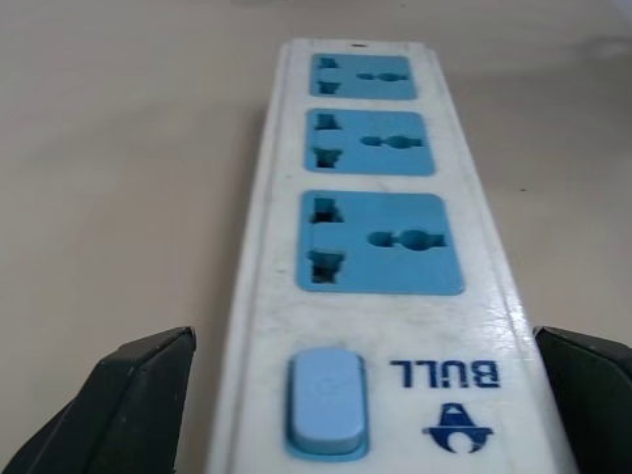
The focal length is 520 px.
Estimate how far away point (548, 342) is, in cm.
9.5
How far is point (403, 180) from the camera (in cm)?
12.7
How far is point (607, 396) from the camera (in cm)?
7.5
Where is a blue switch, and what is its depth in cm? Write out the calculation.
Pixel: (327, 401)
Endpoints: (327, 347), (327, 460)
Span in the image = 460 − 347 = 113 px
True span ≈ 1.8 cm
Depth = focal length × true span / span in the image = 520 × 1.8 / 113 = 8.3 cm
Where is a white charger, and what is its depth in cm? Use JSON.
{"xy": [390, 451], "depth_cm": 7.8}
